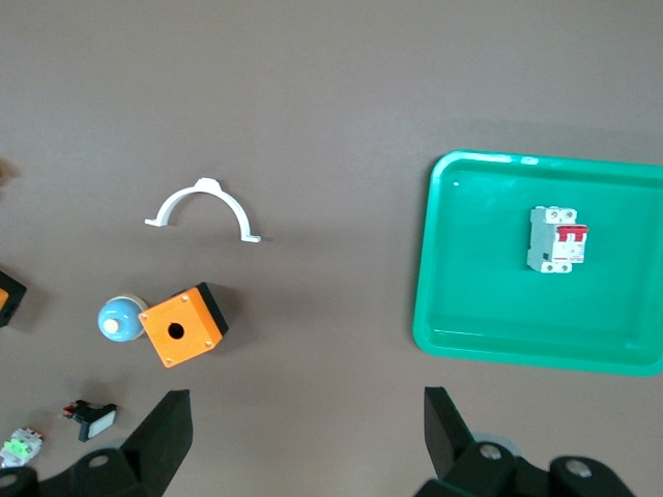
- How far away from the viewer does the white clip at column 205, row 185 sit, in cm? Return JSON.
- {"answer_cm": 52}
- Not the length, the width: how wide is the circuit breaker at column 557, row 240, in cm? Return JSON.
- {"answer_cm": 6}
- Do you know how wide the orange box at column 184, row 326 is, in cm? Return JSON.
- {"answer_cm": 9}
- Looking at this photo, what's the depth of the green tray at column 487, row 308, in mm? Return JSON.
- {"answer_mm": 534}
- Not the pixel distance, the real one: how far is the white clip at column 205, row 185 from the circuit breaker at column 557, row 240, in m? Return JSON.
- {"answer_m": 0.43}
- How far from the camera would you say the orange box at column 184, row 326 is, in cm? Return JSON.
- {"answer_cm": 50}
